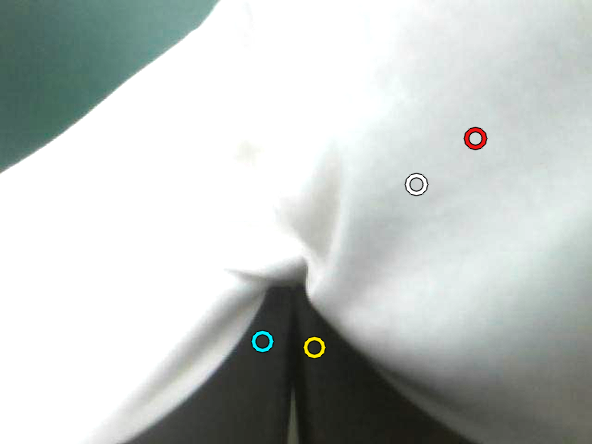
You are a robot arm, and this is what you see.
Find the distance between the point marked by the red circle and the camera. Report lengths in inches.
4.7
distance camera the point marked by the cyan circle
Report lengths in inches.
3.5
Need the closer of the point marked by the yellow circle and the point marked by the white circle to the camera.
point marked by the yellow circle
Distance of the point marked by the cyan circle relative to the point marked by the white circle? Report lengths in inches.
2.3
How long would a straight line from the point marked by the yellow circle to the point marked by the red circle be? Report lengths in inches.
2.7
